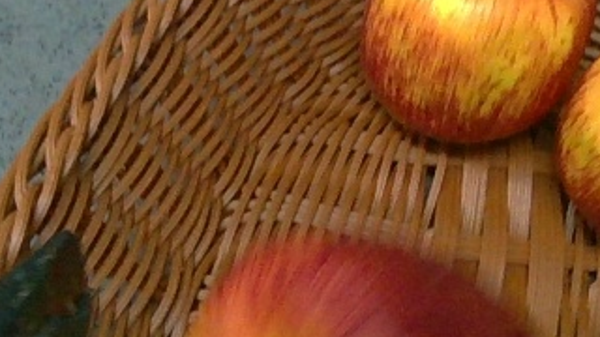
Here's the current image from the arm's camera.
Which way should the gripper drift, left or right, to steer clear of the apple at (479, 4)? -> left
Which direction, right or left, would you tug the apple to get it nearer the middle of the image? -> left
